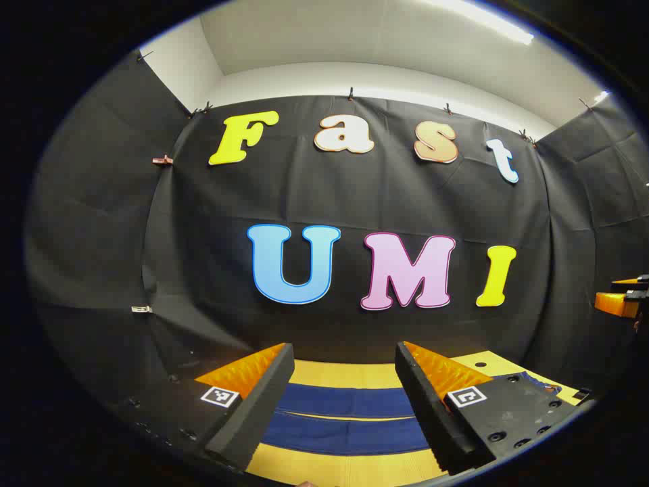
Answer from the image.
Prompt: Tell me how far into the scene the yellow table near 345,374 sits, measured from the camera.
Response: About 70.7 cm from the camera.

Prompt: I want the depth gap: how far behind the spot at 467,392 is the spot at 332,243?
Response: Around 67.7 cm, I think.

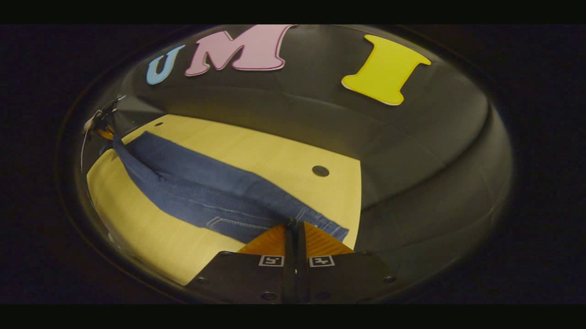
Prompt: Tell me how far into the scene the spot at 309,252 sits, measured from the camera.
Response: About 8.5 cm from the camera.

